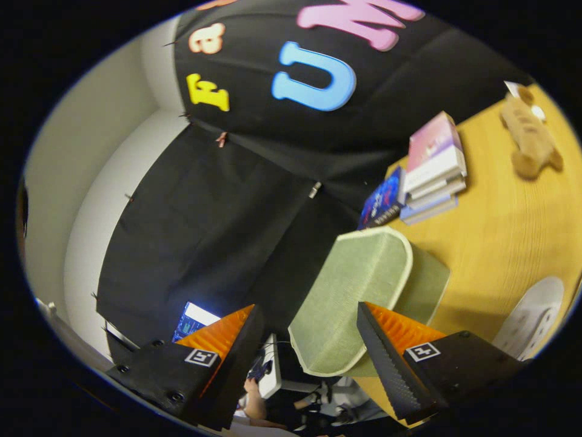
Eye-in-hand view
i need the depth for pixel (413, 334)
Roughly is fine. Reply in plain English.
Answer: Pixel (413, 334) lies at roughly 7 centimeters from the camera.
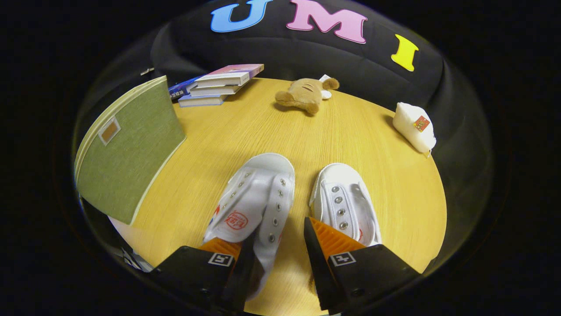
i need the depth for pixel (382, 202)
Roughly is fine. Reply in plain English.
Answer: Pixel (382, 202) lies at roughly 21 centimeters from the camera.
